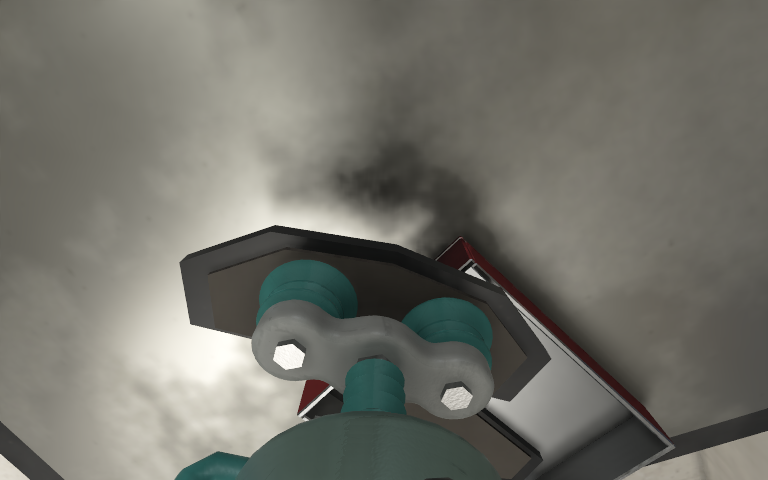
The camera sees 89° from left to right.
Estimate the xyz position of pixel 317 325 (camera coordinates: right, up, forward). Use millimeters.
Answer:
(-18, -23, 104)

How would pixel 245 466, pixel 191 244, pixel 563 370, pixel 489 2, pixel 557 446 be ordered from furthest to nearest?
pixel 557 446, pixel 563 370, pixel 191 244, pixel 489 2, pixel 245 466

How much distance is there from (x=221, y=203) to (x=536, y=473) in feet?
0.816

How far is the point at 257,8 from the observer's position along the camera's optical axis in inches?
6.09

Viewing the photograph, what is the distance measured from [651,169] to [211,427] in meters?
0.278

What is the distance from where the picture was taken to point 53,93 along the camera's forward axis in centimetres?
16.7

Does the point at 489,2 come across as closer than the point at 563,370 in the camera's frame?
Yes

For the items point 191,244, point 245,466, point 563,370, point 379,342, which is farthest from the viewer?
point 563,370

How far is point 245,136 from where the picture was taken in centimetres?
17.3

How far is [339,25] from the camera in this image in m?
0.157

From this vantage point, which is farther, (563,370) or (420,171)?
(563,370)

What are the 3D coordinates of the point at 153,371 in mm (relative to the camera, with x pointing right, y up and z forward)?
(-132, -75, 222)

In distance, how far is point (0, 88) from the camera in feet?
0.545

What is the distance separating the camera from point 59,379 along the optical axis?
225 mm

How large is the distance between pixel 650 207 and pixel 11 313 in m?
0.331

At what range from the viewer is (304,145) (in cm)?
17.5

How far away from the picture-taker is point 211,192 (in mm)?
183

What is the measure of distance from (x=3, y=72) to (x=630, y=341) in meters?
0.325

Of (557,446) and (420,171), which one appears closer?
(420,171)

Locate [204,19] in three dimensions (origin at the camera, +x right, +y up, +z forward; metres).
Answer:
(-0.072, 0.088, 0.156)

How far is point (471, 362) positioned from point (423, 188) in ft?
0.308

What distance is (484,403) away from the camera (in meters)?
0.113

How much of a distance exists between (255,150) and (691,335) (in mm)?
246
